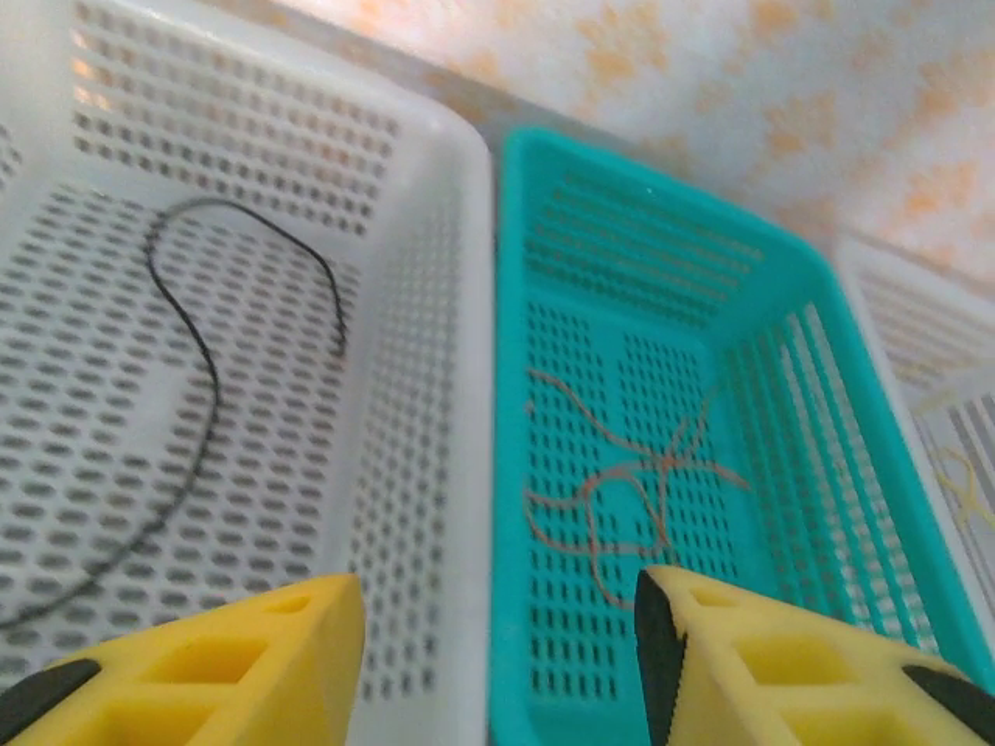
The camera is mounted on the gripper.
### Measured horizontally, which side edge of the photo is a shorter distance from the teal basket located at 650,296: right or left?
Right.

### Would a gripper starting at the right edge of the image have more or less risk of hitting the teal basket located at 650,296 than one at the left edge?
More.

